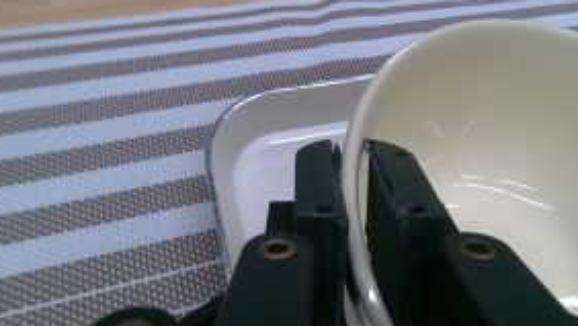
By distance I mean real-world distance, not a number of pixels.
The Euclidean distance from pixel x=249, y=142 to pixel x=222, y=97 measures 0.028 m.
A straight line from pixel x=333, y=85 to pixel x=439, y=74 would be 0.049 m long.
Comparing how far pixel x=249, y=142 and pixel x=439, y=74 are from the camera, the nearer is pixel x=439, y=74.
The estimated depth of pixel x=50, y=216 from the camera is 0.156 m.
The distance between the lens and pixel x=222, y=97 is 0.191 m.
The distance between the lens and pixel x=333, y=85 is 0.180 m.
